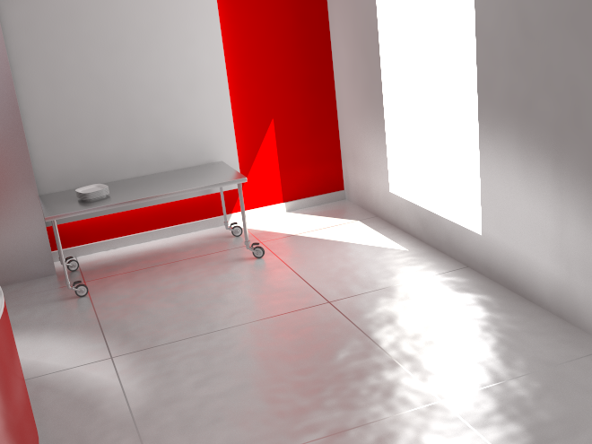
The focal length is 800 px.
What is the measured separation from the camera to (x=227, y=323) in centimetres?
532

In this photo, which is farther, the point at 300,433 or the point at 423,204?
the point at 423,204

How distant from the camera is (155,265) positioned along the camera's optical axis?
6545 millimetres

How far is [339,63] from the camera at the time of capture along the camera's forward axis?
7250 millimetres

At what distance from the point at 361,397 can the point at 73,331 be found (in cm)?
226

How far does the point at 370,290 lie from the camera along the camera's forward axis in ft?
18.3

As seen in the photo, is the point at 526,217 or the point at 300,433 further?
the point at 526,217

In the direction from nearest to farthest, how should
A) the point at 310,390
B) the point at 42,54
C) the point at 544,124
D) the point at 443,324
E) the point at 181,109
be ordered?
the point at 310,390 < the point at 544,124 < the point at 443,324 < the point at 42,54 < the point at 181,109

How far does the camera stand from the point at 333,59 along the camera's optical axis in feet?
24.2

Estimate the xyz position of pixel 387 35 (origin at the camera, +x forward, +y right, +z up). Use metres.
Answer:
(6.43, 0.73, 1.50)

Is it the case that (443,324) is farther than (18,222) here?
No

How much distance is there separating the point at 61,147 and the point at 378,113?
8.59ft

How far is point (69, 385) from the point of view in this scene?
4.72 meters

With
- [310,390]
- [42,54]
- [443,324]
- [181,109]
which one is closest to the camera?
[310,390]

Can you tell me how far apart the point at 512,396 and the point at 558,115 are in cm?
160

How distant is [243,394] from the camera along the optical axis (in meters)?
4.40

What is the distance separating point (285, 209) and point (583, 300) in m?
3.49

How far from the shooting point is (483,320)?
4947 millimetres

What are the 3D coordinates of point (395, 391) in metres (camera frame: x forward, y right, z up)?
(4.25, 0.53, -0.91)

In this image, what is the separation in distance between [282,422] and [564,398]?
56.6 inches

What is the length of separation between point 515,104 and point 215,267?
2.70 meters

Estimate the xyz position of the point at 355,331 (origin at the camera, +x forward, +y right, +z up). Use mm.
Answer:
(4998, 376, -690)

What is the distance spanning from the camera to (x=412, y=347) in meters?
4.71
